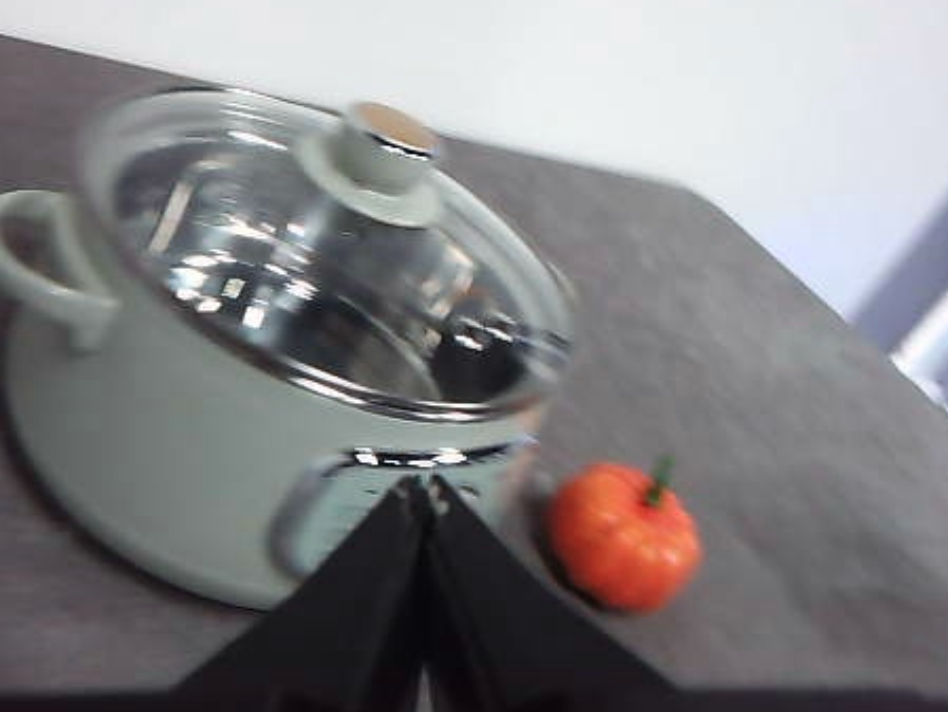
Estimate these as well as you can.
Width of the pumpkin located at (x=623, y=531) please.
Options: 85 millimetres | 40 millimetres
85 millimetres
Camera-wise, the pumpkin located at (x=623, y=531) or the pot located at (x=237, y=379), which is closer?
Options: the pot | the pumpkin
the pot
